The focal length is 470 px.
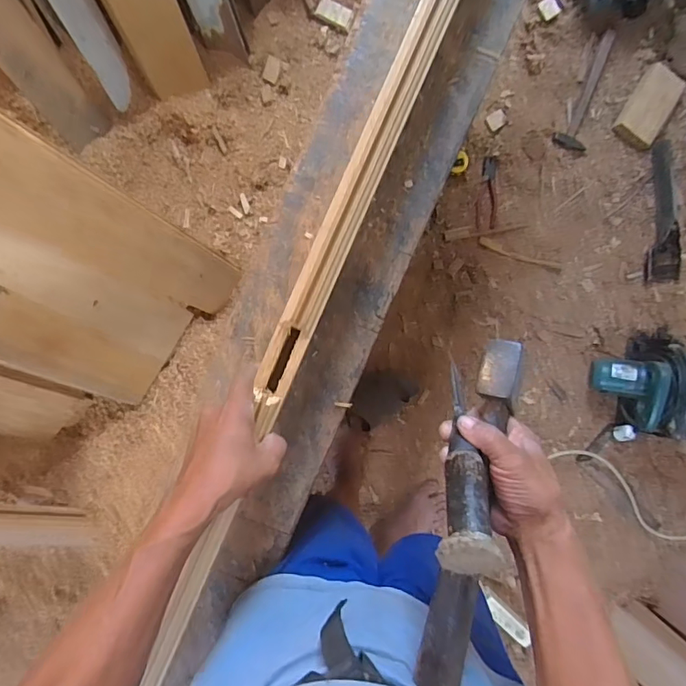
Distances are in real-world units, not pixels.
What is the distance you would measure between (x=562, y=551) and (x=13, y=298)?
70.5cm

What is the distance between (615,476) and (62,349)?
49.52 inches

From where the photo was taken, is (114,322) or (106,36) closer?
(114,322)

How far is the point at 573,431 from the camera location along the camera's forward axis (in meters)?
1.19

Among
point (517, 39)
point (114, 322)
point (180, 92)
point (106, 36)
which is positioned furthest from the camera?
point (517, 39)

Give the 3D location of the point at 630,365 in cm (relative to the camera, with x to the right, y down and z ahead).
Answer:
(66.4, 5.3, 108.8)

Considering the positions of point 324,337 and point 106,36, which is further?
point 106,36

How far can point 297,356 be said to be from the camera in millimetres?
487

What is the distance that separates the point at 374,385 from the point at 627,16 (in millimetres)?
1048

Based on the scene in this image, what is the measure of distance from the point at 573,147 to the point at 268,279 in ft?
3.14

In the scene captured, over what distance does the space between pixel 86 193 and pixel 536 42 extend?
42.65 inches

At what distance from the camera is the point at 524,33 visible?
1116mm

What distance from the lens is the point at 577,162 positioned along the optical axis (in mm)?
1161

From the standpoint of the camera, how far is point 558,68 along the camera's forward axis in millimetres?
1138

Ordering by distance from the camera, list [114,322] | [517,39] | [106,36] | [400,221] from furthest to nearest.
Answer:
[517,39] → [106,36] → [114,322] → [400,221]

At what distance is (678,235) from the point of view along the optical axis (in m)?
1.15

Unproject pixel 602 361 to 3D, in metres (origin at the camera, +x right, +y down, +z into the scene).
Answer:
(0.642, 0.045, 1.166)

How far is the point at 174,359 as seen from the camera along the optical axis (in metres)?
0.86

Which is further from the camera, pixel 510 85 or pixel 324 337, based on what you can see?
pixel 510 85

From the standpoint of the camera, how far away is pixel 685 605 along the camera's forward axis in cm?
120.5

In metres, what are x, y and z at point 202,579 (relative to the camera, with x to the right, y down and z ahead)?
(-0.146, 0.244, 0.487)

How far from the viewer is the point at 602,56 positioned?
1118mm

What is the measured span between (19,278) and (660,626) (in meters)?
1.57
